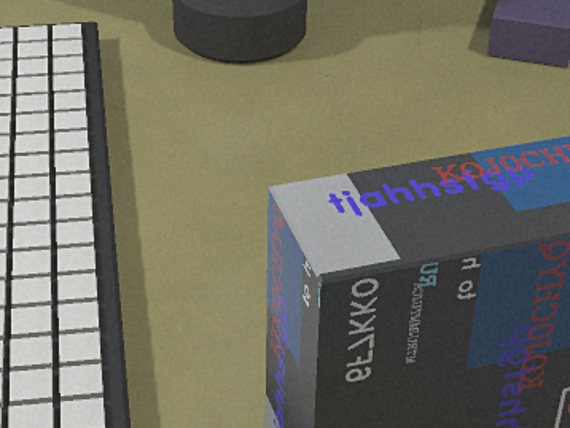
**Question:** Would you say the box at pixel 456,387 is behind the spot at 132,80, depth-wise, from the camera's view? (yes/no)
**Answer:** No

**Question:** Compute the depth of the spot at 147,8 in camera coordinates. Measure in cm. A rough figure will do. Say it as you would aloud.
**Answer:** Seventy-six centimetres

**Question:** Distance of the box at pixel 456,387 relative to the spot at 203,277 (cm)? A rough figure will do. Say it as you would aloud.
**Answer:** Twenty-five centimetres

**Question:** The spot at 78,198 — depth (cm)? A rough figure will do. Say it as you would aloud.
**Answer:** Fifty-seven centimetres

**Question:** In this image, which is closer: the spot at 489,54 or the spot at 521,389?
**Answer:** The spot at 521,389

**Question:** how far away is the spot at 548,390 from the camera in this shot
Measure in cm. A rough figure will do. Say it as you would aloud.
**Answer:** Thirty-three centimetres

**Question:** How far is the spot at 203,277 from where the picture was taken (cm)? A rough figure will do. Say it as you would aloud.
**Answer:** Fifty-five centimetres

